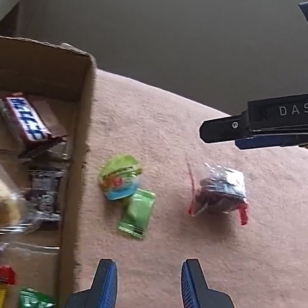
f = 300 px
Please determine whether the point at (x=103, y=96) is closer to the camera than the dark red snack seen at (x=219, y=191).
nope

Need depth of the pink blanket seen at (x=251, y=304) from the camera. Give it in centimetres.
Around 24.6 centimetres.

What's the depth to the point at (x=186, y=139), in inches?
13.2 inches.

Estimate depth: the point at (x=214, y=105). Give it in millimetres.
935 millimetres.

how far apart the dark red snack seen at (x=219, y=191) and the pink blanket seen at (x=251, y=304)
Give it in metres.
Just about 0.114 metres.

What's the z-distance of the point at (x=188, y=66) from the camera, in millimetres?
Looks like 824 millimetres.

